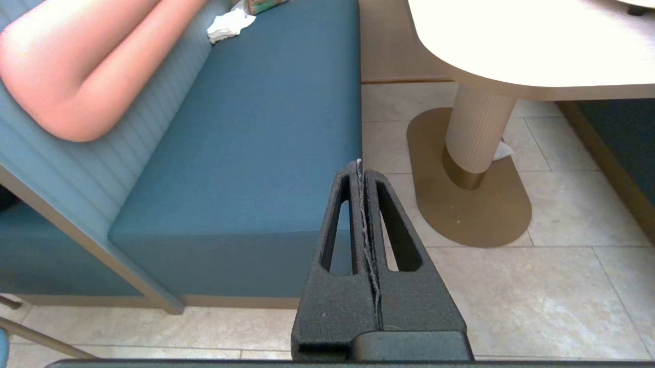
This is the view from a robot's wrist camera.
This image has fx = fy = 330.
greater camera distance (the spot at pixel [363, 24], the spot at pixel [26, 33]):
The spot at pixel [363, 24].
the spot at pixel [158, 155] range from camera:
81 centimetres.
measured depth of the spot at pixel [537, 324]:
90 centimetres.
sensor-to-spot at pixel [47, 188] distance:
56 centimetres.
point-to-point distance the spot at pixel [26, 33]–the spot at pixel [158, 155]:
35 centimetres.
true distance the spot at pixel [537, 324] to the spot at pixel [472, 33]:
82 centimetres.
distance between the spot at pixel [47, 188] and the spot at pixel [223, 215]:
29 centimetres.
